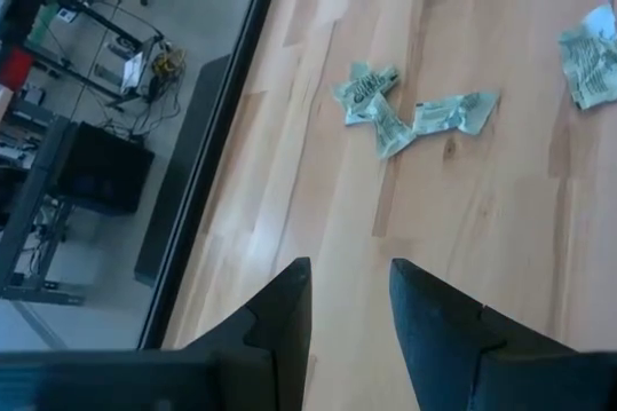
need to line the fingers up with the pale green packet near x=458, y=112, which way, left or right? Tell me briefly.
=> Hmm, right.
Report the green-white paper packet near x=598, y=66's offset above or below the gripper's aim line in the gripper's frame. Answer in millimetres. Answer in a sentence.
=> You'd move 60 millimetres up.
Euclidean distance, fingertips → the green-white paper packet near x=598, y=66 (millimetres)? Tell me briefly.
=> roughly 204 millimetres
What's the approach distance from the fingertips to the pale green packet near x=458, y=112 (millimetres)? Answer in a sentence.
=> I'd say 161 millimetres.
